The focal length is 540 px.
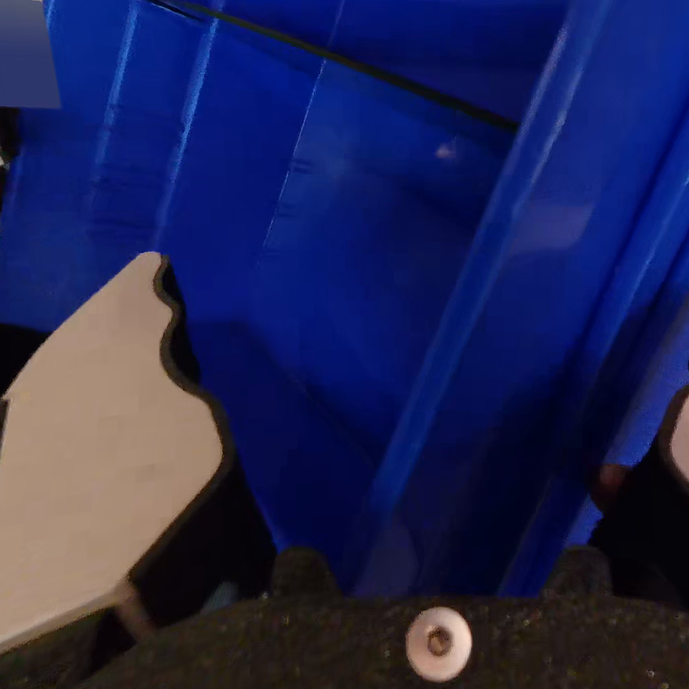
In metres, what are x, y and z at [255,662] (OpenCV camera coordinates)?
(-0.007, 0.027, 0.055)

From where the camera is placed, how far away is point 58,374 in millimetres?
96

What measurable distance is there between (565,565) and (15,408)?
0.258 ft

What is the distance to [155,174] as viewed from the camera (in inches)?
9.69

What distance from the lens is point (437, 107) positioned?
7.41 inches

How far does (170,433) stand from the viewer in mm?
83

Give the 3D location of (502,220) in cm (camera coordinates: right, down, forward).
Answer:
(2.5, -2.0, 7.9)

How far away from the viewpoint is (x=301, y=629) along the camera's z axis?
57mm

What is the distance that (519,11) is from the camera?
0.16m

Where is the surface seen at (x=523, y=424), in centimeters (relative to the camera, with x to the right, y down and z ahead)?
(3.5, 1.5, 10.4)

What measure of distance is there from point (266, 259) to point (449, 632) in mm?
235

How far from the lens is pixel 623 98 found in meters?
0.07

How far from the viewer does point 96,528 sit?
7.4 centimetres

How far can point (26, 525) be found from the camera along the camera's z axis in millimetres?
76
